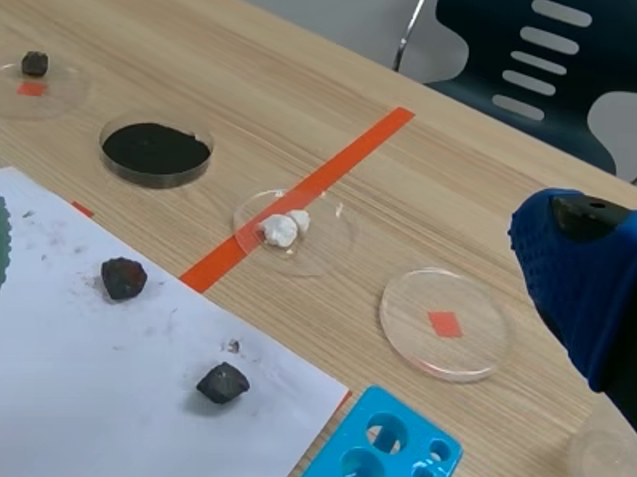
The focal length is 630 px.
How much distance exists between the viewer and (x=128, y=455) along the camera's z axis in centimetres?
32.8

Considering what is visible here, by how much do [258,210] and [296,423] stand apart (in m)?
0.178

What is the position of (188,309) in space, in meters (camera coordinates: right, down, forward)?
(-0.083, 0.045, 0.401)

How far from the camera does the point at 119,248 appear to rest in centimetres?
42.5

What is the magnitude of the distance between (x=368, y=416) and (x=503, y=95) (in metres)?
1.136

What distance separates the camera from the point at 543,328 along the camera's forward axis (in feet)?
1.481

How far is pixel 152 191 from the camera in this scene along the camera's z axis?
474 mm

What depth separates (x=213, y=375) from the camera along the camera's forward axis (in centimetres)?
35.1

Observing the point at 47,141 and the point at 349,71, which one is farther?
the point at 349,71

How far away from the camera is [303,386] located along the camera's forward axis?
0.377m

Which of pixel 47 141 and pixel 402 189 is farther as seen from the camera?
pixel 402 189

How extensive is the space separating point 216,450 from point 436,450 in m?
0.119

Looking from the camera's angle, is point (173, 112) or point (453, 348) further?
point (173, 112)

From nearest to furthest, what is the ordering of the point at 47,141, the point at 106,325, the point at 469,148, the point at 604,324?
1. the point at 604,324
2. the point at 106,325
3. the point at 47,141
4. the point at 469,148

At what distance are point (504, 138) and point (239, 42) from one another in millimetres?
298

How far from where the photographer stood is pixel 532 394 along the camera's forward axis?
0.408 meters

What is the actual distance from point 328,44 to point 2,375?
1.640 ft

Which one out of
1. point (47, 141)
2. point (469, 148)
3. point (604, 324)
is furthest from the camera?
point (469, 148)

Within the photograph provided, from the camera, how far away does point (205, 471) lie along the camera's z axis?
1.083 feet

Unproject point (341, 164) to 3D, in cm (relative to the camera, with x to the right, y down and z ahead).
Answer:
(2.0, -6.5, 54.5)

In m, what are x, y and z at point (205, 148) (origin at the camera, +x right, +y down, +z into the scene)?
(-0.093, -0.075, 0.515)

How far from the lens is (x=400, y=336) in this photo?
41.8 cm

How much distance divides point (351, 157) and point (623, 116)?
127.0cm
